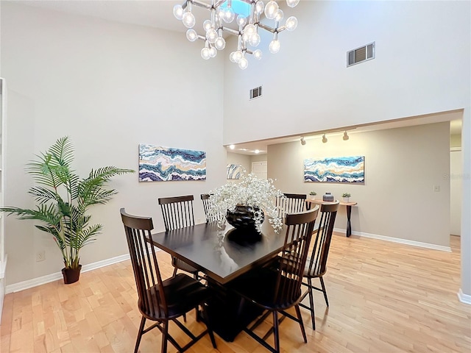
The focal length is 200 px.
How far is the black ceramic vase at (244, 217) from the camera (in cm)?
198.2
